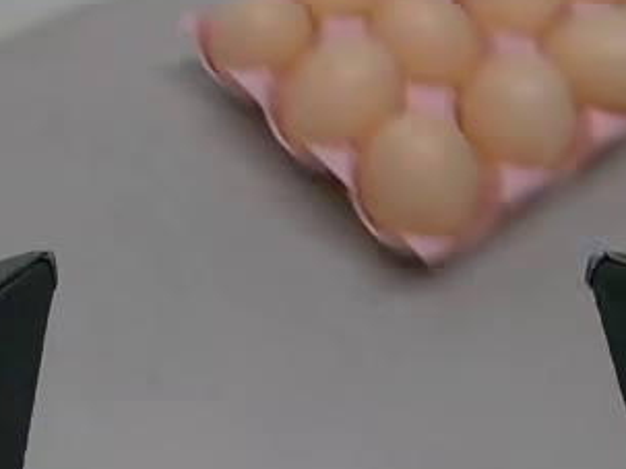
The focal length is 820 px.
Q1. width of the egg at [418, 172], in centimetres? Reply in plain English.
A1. Just about 3.8 centimeters.

